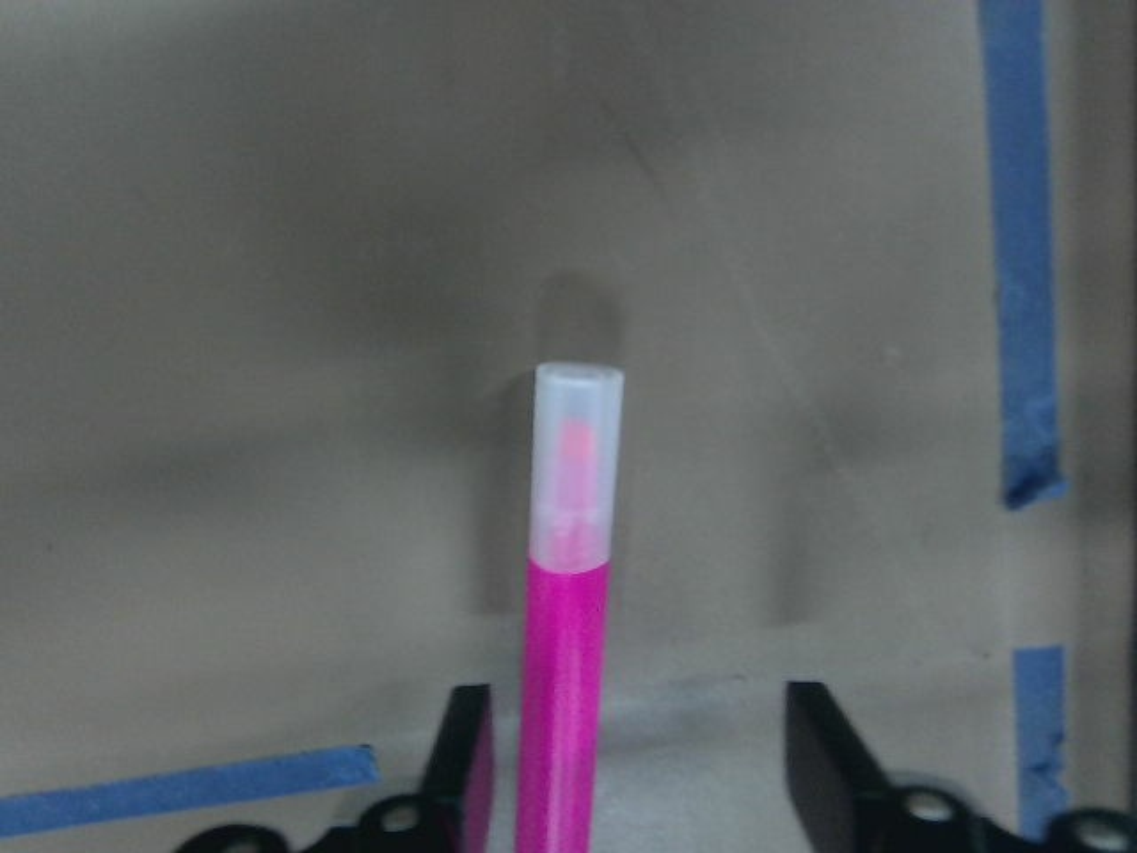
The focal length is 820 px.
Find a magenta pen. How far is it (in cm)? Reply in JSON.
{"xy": [578, 398], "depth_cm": 15.2}
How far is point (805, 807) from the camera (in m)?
0.14
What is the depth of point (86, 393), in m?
0.17
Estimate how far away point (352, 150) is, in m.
0.15
